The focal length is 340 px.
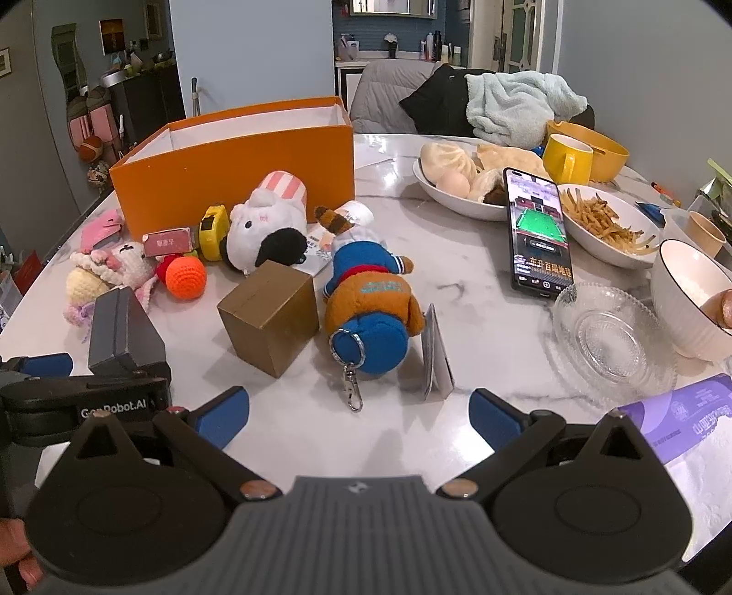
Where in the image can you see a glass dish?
(609, 339)

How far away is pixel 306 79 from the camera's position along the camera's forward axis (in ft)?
5.248

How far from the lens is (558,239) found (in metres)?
0.320

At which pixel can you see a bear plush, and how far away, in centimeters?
[371, 298], 22.8 centimeters

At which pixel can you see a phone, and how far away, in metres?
(540, 234), 0.320 metres

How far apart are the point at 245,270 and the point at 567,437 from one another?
0.942 feet

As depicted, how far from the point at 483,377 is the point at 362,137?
57.2 centimetres

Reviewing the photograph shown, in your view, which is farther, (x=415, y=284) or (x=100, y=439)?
(x=415, y=284)

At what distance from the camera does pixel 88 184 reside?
1.977 m

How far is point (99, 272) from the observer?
24.0 cm

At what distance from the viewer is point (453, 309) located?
297 millimetres

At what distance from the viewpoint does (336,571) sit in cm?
3.7

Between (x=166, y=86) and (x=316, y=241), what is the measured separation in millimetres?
3584

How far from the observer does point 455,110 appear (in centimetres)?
70.8

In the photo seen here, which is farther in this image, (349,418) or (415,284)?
(415,284)

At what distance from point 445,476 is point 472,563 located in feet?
0.576

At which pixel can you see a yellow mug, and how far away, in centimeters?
(567, 158), 41.8 centimeters

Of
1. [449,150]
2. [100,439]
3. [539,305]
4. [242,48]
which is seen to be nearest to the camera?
[100,439]

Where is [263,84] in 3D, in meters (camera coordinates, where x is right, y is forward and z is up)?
(-0.560, 1.580, 1.273)

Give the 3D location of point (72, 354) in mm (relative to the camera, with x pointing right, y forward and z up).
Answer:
(-297, 256, -45)

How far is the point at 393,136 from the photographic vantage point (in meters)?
0.654
